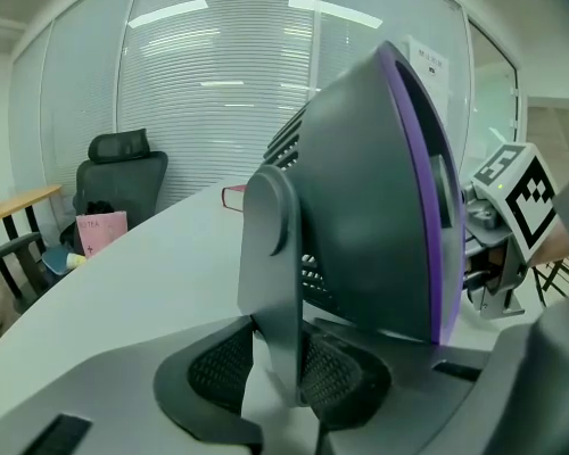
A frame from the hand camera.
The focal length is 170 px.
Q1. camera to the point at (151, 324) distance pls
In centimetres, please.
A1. 11.4 cm

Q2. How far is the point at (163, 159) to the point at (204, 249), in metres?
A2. 0.785 m

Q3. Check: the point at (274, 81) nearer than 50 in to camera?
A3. yes

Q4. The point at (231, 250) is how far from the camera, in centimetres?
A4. 24.5 cm

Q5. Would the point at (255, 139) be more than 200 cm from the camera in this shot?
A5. no

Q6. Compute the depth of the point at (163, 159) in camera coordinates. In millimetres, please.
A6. 719 mm

